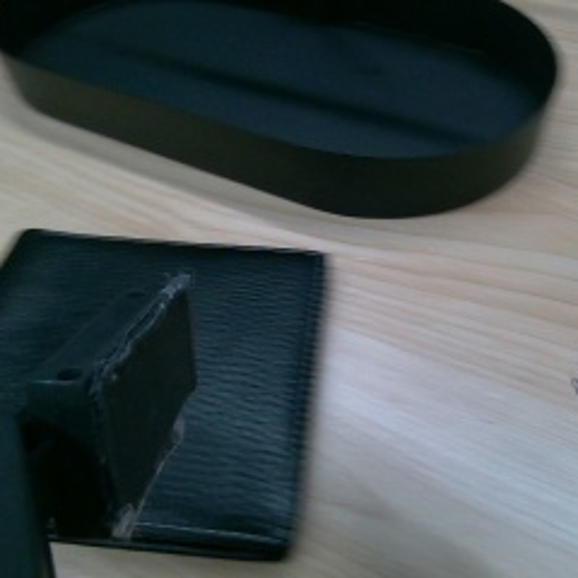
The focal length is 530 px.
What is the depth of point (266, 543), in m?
0.131
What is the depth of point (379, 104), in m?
0.258
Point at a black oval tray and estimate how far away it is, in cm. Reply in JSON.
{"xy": [360, 104], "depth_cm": 25.8}
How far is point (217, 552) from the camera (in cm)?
13.1
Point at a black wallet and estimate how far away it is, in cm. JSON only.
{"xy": [222, 499], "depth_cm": 13.8}
